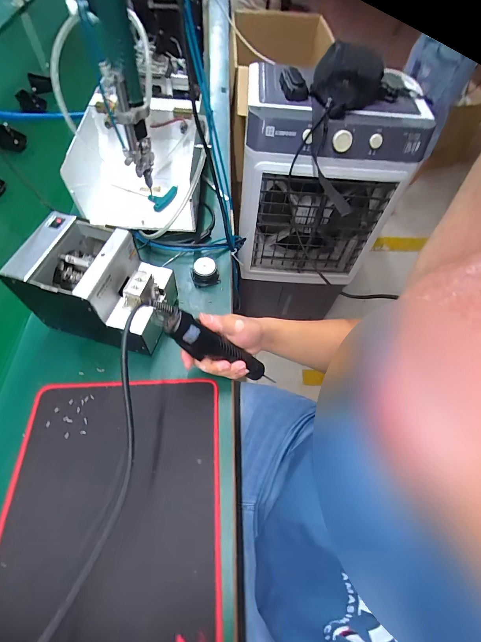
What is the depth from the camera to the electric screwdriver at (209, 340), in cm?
42.2
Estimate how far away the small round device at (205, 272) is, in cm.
57.1
